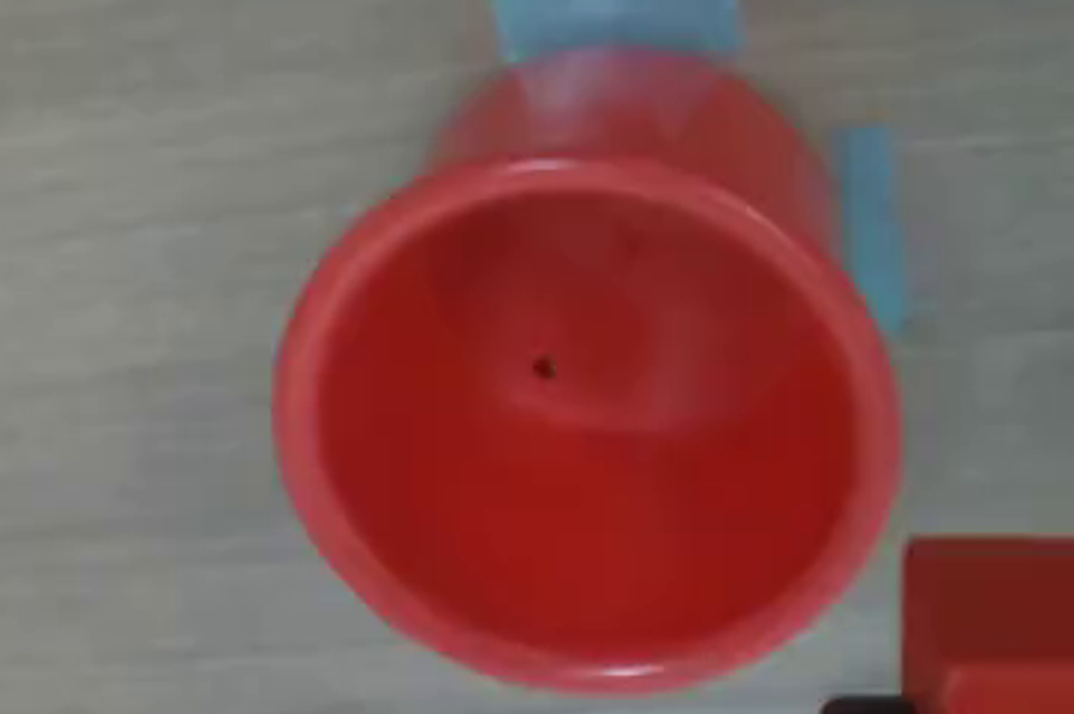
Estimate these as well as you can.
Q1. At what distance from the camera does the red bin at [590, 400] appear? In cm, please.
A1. around 35.0 cm

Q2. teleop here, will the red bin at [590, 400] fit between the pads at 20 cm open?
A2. yes

